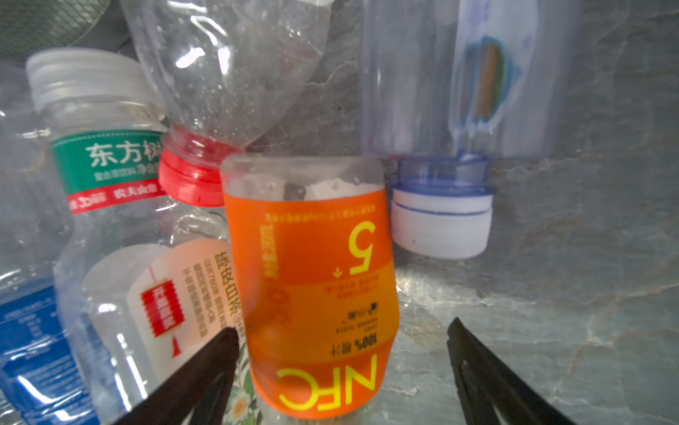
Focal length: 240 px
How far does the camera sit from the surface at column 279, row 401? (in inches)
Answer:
3.4 inches
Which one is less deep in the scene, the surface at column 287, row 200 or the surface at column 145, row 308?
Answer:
the surface at column 287, row 200
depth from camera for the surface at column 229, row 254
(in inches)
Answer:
4.6 inches
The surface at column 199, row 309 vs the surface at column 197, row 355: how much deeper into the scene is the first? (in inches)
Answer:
1.0 inches
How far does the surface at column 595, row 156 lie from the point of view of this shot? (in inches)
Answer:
3.7 inches
